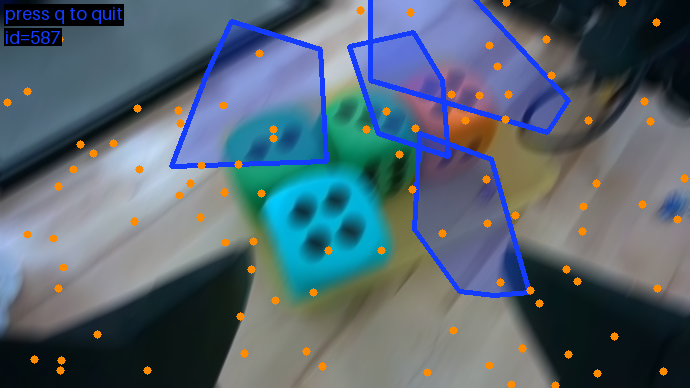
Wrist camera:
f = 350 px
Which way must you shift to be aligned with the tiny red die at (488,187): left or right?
right
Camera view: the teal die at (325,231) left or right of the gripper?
left
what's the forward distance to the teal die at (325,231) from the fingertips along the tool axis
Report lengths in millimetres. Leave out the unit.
121
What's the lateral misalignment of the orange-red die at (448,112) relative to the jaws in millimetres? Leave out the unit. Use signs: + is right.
77
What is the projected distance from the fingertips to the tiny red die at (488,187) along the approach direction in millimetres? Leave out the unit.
233
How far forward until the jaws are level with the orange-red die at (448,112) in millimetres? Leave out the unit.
217
